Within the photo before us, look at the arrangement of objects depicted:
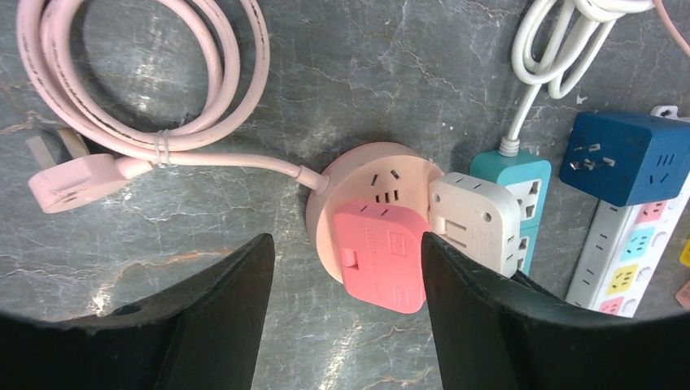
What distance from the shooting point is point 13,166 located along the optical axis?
0.576 ft

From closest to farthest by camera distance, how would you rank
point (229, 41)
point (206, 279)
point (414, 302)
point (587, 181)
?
1. point (206, 279)
2. point (229, 41)
3. point (414, 302)
4. point (587, 181)

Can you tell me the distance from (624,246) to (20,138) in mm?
454

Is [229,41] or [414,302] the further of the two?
[414,302]

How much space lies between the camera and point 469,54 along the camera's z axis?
23.0 cm

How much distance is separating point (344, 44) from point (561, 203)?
247mm

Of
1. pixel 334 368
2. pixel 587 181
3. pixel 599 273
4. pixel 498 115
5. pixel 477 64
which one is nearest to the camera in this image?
pixel 477 64

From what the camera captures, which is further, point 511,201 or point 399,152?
point 399,152

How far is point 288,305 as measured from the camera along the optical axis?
0.27 metres

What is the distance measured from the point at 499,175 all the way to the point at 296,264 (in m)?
0.15

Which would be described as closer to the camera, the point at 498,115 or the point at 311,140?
the point at 311,140

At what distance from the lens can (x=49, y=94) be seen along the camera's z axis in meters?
0.16

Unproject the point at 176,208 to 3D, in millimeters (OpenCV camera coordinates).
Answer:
(-105, 7, 210)

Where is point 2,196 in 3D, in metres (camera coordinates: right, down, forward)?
(-0.179, 0.000, 0.180)

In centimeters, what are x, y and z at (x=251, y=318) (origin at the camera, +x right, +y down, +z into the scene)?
(-3.2, 3.9, 11.2)

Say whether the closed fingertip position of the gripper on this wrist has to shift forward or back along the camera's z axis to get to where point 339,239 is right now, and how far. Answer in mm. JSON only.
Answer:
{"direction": "forward", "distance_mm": 56}

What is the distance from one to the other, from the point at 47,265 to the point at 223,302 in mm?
182

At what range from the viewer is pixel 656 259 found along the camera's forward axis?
353mm

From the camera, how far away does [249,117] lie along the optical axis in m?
0.20

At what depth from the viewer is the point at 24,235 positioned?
190mm

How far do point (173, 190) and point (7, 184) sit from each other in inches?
3.01

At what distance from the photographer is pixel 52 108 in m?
0.16

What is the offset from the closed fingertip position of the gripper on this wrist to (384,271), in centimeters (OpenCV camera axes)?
(2.1, 2.4, 4.8)

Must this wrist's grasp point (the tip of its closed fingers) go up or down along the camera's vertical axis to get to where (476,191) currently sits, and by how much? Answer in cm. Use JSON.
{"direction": "up", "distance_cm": 2.1}

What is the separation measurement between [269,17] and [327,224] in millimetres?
119

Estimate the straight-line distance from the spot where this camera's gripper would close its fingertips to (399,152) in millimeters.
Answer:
83

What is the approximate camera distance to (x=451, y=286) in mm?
105
